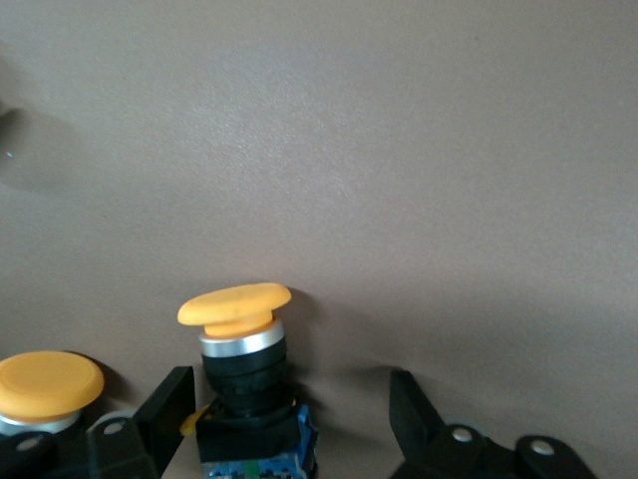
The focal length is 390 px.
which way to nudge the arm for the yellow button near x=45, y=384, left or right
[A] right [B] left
B
